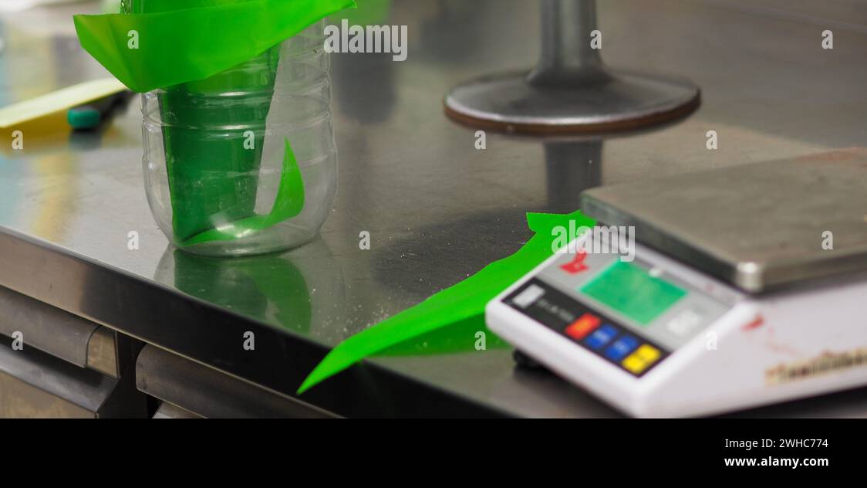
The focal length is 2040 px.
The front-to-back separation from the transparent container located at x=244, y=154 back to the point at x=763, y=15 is 1.7 ft.
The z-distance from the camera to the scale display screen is 3.6 ft.
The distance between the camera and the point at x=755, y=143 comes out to 4.8 ft.
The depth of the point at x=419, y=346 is 3.9 ft.
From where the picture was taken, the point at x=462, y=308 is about 3.9 ft away.
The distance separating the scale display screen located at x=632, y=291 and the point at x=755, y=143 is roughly 1.3 ft.
